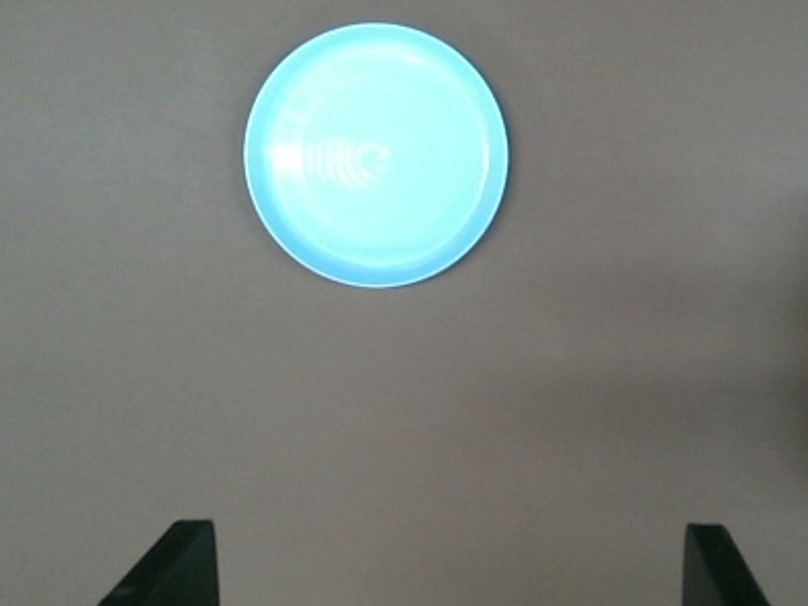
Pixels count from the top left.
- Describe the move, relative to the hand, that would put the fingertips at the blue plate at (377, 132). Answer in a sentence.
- To land the fingertips on the blue plate, translate the gripper 78 mm to the left, 124 mm up and 420 mm forward.
